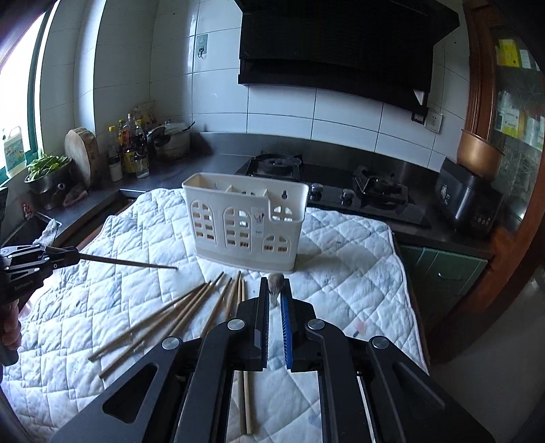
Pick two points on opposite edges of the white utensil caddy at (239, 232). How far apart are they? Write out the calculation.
True span ≈ 15.5 cm
Edge pixels: (235, 266), (246, 176)
Span in pixels = √((246 − 235)² + (266 − 176)²) = 91 px
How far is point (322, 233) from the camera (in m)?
0.47
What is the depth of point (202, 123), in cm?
100.4
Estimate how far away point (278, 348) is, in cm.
24.6
